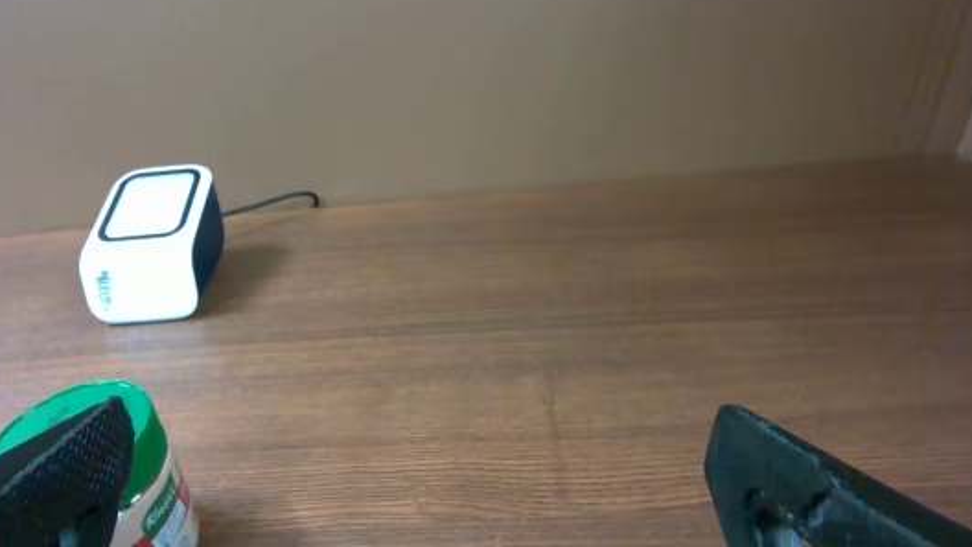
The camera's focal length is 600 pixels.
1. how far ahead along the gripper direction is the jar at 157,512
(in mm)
102 mm forward.
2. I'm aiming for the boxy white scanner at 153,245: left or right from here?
My answer: left.
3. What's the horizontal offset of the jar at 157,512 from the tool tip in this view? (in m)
For the jar at 157,512: 0.111 m left.
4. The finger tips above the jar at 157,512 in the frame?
Yes.
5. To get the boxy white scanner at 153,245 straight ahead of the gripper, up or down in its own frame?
It's down in the gripper's frame.
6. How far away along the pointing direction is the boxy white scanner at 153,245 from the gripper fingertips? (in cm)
Approximately 33.2 cm.
